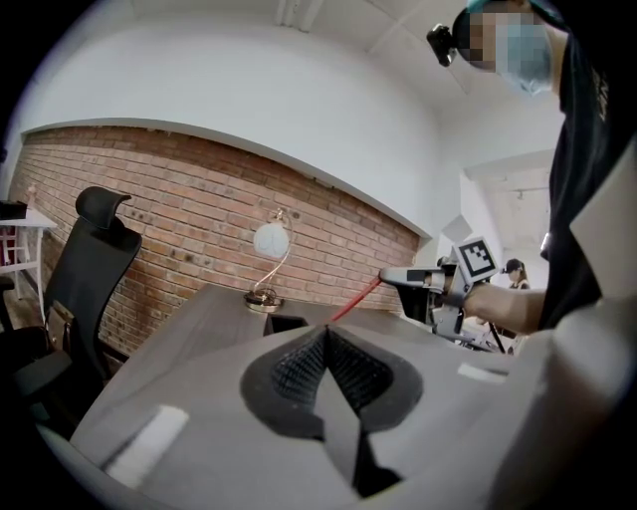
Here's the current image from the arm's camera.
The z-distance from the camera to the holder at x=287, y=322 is 12.1 in.
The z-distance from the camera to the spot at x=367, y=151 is 29.4 in.
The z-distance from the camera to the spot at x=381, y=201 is 31.5 in.
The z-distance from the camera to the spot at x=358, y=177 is 28.9 in.
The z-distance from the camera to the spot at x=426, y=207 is 38.7 in.
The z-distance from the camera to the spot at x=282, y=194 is 28.7 in.
